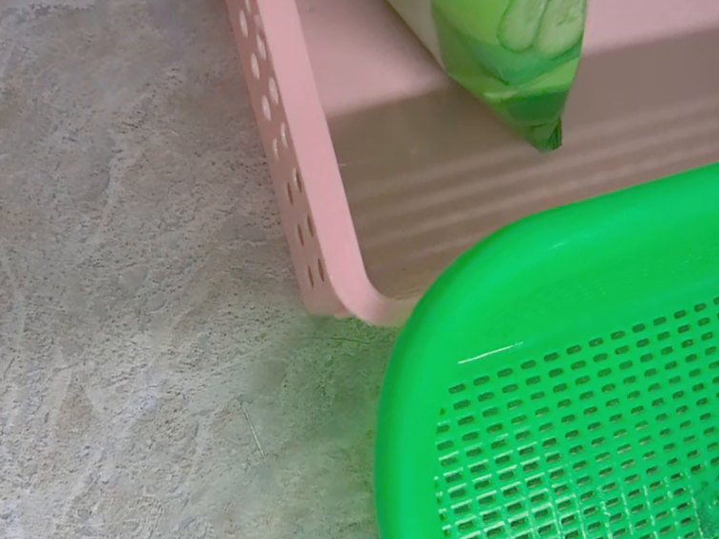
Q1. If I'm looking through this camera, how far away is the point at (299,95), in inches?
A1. Roughly 6.9 inches from the viewpoint.

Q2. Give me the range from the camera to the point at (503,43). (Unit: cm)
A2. Approximately 21.4 centimetres.

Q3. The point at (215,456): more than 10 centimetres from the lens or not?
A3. yes

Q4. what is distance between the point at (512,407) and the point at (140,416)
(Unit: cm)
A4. Close to 15.2 centimetres.

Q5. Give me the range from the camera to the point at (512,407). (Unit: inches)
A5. 10.7 inches.

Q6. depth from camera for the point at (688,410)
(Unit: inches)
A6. It's roughly 11.8 inches from the lens.

